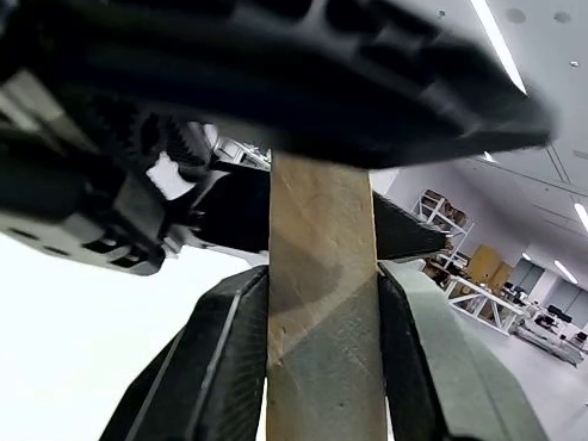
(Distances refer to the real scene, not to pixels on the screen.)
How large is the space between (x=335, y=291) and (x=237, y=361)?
0.032 m

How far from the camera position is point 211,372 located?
59mm

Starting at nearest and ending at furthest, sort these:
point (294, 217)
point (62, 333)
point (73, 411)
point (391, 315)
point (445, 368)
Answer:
point (445, 368), point (391, 315), point (294, 217), point (73, 411), point (62, 333)

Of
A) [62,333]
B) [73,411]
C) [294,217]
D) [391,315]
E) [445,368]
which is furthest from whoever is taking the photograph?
[62,333]

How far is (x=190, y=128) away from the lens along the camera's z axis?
4.94 inches

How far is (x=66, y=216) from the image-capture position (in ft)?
0.297

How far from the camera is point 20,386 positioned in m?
0.292

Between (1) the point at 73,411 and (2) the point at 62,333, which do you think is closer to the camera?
(1) the point at 73,411

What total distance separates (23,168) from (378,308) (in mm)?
93

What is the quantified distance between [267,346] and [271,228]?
31 millimetres

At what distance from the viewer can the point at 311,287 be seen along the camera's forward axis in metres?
0.091

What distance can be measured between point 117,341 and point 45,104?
0.375 metres

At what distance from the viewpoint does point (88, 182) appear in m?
0.094

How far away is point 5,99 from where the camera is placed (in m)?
0.080

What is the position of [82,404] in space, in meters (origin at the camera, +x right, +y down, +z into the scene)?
(-0.177, 0.155, 0.302)

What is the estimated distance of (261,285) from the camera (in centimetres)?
8.8

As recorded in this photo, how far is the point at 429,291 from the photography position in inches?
2.92

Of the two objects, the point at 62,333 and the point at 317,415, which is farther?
the point at 62,333

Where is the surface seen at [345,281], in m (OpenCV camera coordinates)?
(0.013, 0.016, 0.091)

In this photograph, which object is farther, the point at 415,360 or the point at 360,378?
the point at 360,378

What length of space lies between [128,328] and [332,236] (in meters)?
0.405

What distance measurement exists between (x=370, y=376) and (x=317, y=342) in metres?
0.015

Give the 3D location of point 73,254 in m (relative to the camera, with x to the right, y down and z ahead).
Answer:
(-0.062, 0.010, 0.106)
